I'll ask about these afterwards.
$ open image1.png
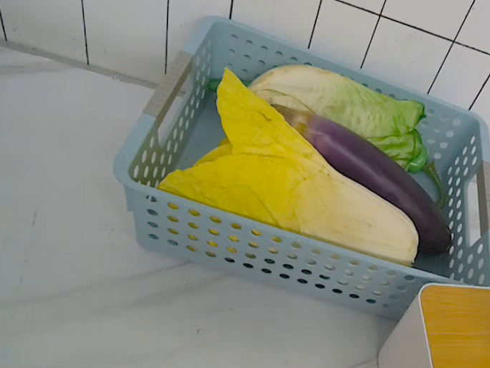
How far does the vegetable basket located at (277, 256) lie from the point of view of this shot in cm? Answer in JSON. {"result_cm": 36.6}
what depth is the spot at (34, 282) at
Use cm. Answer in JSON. {"result_cm": 38.3}
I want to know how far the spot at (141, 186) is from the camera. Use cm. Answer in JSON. {"result_cm": 34.2}
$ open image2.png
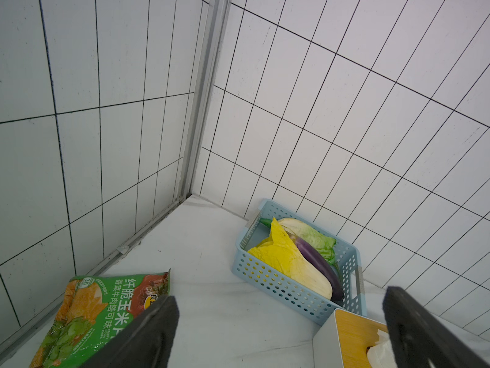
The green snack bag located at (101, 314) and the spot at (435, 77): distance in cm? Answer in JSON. {"result_cm": 69.5}
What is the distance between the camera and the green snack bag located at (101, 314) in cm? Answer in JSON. {"result_cm": 31.9}
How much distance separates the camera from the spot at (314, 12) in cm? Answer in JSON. {"result_cm": 39.7}
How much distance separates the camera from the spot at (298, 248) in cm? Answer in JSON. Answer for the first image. {"result_cm": 35.0}
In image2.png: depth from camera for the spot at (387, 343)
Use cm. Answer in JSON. {"result_cm": 29.1}
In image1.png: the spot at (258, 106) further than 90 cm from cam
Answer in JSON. {"result": false}
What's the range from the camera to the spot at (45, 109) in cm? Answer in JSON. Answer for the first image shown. {"result_cm": 47.6}
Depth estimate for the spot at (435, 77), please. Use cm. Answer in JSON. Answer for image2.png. {"result_cm": 37.2}
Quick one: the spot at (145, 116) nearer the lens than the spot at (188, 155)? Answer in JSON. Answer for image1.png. {"result": true}
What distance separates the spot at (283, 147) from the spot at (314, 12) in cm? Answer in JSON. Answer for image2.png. {"result_cm": 26.2}
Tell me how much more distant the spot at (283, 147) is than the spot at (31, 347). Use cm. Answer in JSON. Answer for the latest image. {"result_cm": 21.1}
